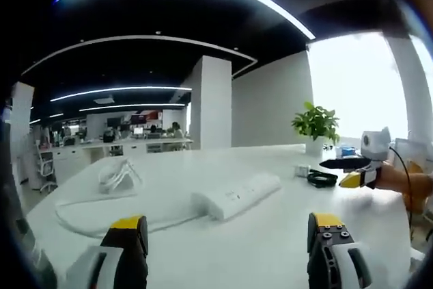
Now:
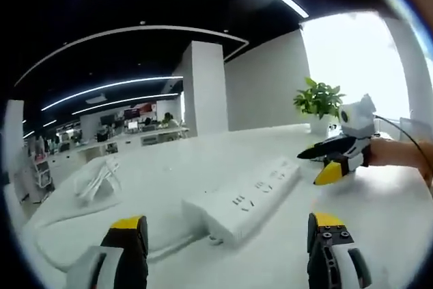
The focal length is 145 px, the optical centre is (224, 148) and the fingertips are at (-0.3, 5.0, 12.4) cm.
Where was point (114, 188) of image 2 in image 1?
[134, 182]
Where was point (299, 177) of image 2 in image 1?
[277, 188]
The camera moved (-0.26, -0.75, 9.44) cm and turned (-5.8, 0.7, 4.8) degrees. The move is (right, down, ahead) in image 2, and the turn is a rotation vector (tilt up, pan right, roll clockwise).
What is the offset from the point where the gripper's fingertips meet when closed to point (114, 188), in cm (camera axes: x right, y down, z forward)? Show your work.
Same point in image 1: (134, 182)
Lens distortion: too large to triangulate
Depth by eye ≈ 22.4 cm
Right of the camera ≈ -22.6 cm
Down from the camera ≈ 8.2 cm
Offset = (right, down, depth) - fingertips = (-22.6, 8.2, 22.4) - (-0.3, 5.0, 12.4) = (-22.3, 3.2, 10.0) cm
Between the fingers? no
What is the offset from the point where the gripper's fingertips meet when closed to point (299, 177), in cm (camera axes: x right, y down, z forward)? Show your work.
Same point in image 1: (277, 188)
Lens distortion: too large to triangulate
Depth by eye ≈ 24.8 cm
Right of the camera ≈ 14.4 cm
Down from the camera ≈ 5.6 cm
Offset = (right, down, depth) - fingertips = (14.4, 5.6, 24.8) - (-0.3, 5.0, 12.4) = (14.7, 0.6, 12.4) cm
Between the fingers? no
